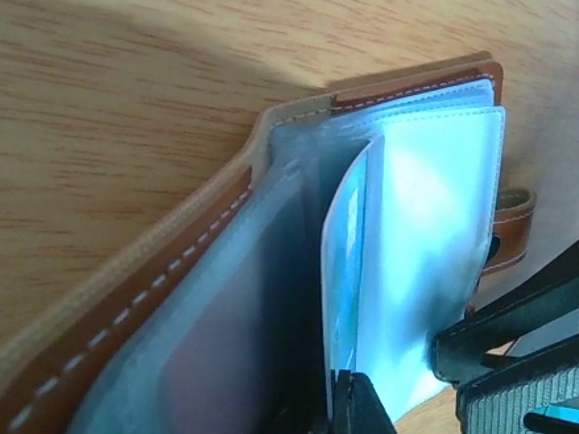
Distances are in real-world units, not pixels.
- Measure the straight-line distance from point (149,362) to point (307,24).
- 6.6cm
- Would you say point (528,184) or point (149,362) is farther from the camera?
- Point (528,184)
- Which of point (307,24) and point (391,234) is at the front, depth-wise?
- Point (307,24)
